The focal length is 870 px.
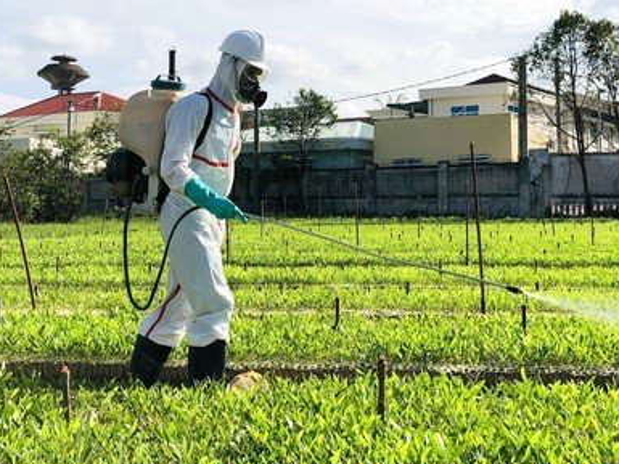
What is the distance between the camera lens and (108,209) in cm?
3317

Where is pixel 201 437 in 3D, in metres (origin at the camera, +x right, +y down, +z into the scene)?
(-0.47, 0.90, 3.93)

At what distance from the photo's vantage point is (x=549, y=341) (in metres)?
5.89

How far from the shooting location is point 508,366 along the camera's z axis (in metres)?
5.51

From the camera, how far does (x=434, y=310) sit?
8194 mm

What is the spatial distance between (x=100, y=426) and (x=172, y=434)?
36 cm

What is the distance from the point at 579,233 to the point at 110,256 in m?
10.5

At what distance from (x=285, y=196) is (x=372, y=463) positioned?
30460 mm

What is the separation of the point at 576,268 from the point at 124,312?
708 cm

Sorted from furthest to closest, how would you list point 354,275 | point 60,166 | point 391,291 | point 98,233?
1. point 60,166
2. point 98,233
3. point 354,275
4. point 391,291

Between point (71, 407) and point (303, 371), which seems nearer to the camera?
point (71, 407)

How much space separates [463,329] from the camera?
20.9 feet

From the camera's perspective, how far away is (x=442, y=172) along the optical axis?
98.7 feet

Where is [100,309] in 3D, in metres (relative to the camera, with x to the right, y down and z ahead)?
(-2.03, 0.74, 8.60)

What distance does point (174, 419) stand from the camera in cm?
418

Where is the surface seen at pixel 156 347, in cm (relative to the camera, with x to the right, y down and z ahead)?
(-89, 67, 519)

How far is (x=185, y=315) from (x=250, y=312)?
3.23 meters

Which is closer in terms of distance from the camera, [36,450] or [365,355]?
[36,450]

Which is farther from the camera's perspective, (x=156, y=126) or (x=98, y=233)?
(x=98, y=233)

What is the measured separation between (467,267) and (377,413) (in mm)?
8343

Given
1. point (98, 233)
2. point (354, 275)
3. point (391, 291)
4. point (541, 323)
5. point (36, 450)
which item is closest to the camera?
point (36, 450)

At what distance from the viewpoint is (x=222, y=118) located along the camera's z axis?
519 cm

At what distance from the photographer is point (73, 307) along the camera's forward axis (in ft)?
28.8
